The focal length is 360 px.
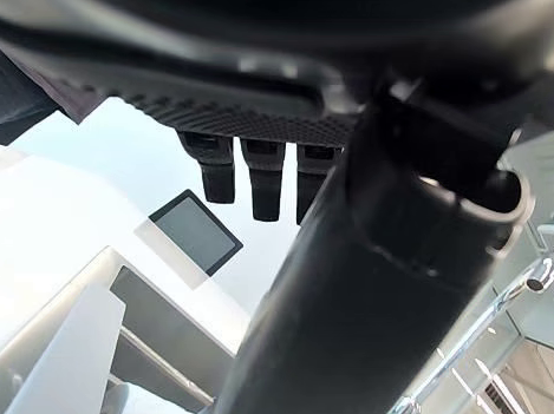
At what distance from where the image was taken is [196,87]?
0.060 meters

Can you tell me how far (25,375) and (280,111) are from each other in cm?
18.1

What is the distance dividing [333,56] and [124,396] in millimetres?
223

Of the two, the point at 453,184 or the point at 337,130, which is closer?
the point at 453,184

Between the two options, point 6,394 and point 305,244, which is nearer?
point 305,244

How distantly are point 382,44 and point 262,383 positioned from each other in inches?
2.38

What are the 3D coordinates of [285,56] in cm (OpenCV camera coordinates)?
(0.1, -2.1, 5.2)

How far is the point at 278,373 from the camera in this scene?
0.063 m

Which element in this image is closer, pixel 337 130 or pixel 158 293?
pixel 337 130

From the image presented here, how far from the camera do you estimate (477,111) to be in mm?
48

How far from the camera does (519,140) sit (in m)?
0.049

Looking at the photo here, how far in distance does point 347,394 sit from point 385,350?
12 millimetres

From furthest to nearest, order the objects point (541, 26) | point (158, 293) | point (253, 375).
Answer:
point (158, 293)
point (253, 375)
point (541, 26)

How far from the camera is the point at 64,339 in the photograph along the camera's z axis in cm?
19.1

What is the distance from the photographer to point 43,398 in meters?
0.143

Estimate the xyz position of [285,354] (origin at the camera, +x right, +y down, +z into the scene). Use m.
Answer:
(0.001, 0.026, 0.061)

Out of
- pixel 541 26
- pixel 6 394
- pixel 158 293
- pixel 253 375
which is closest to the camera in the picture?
pixel 541 26

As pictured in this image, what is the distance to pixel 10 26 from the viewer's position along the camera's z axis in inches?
2.22

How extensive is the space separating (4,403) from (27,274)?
0.406 ft

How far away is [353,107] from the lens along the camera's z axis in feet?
0.194

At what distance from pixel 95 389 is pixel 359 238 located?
17.1 centimetres

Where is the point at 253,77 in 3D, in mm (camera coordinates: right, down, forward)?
(-3, -20, 57)

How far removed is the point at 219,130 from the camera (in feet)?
0.282
